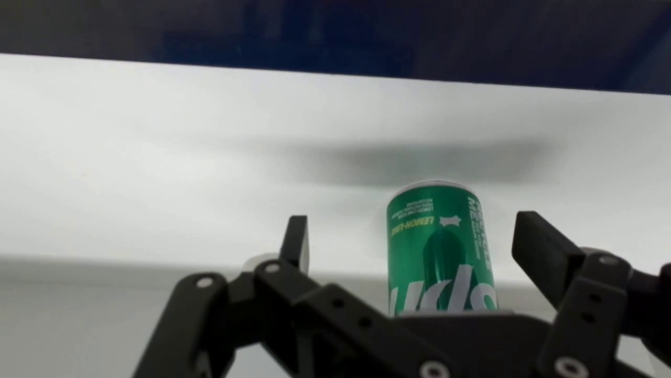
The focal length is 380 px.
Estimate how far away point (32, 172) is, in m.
0.234
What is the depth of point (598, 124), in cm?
18.3
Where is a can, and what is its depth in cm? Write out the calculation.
Pixel: (413, 251)
Edges: (387, 249), (488, 243)
Size in pixels = √((488 − 387)² + (249 − 243)²) = 101 px
Real size ≈ 5.7 cm
Distance from the camera = focal length × real size ÷ size in pixels = 380 × 5.7 ÷ 101 = 21.4 cm
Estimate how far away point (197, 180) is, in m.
0.234
